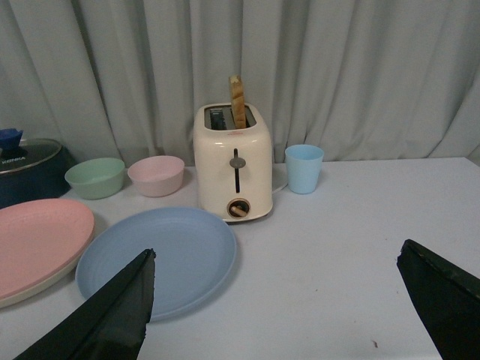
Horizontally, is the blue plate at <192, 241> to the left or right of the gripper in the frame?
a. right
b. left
b
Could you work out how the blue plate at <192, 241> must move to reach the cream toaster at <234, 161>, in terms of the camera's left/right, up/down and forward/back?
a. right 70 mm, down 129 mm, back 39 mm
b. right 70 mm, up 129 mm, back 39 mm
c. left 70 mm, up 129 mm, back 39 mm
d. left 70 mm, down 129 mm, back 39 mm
b
